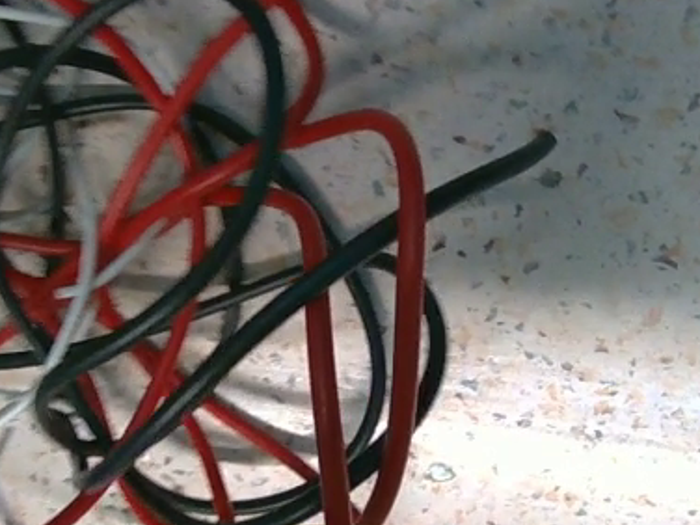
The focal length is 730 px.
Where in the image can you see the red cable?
(328, 462)

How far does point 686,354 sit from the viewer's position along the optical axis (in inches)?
5.10

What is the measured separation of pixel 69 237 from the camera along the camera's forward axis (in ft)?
0.506

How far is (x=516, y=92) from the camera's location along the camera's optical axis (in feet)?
0.417

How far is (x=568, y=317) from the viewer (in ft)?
0.438

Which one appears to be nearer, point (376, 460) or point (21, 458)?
point (376, 460)

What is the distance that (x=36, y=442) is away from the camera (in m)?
0.173

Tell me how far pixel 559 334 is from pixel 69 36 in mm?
99

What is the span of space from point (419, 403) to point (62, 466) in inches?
3.58

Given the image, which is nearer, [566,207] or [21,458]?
[566,207]

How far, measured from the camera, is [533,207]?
131 millimetres

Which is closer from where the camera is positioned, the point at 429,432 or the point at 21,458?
the point at 429,432

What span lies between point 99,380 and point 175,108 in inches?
2.67

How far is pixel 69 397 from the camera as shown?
0.143m

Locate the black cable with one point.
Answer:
(276,77)

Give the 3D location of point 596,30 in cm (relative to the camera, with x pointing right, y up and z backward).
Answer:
(4.0, 3.8, -12.2)

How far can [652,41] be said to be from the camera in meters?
0.120

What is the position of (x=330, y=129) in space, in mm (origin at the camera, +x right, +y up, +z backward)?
(-3, 23, -128)
